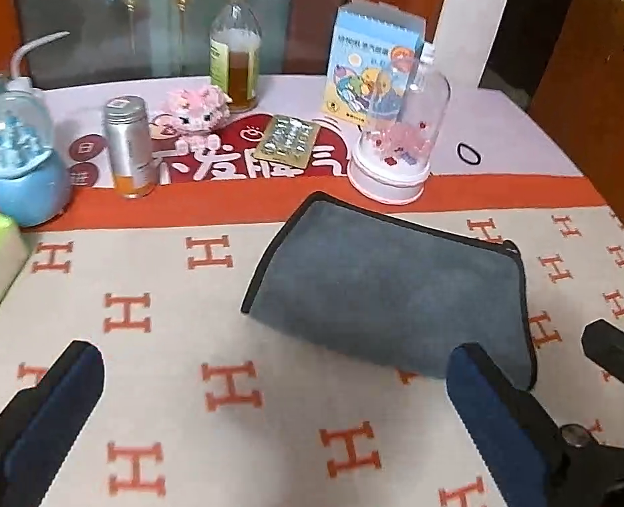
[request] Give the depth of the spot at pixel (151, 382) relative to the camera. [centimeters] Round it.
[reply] Approx. 32 cm
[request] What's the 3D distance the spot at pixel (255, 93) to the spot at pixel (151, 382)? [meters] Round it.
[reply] Approx. 0.45 m
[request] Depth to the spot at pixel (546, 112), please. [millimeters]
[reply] Approx. 1996 mm
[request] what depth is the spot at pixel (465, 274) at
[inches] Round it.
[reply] Approx. 17 in
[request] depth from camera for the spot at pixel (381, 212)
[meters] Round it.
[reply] Approx. 0.49 m
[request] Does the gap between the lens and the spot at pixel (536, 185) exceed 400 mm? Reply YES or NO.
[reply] YES
